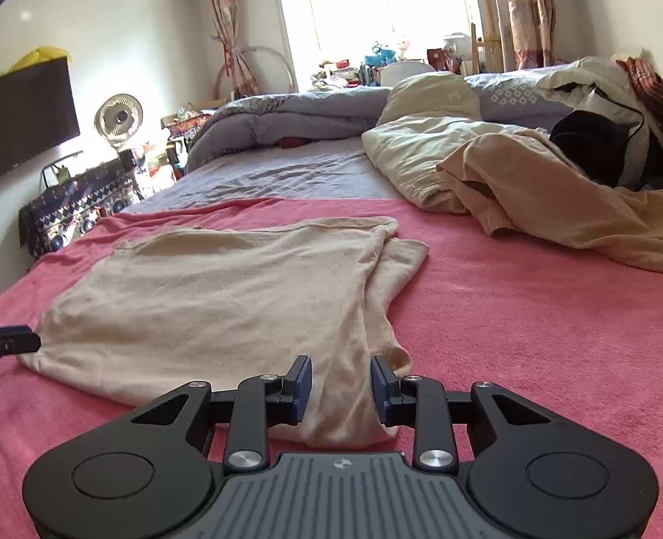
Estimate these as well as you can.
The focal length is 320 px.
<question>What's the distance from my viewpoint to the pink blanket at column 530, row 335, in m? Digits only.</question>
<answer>0.183</answer>
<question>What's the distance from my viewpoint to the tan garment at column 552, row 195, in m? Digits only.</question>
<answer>0.270</answer>
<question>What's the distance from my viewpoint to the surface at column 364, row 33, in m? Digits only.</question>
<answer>2.405</answer>
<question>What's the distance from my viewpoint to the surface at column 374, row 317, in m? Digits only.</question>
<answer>0.204</answer>
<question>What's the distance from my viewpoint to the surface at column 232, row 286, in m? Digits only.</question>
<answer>0.270</answer>
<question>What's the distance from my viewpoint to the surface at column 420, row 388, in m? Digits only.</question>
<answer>0.086</answer>
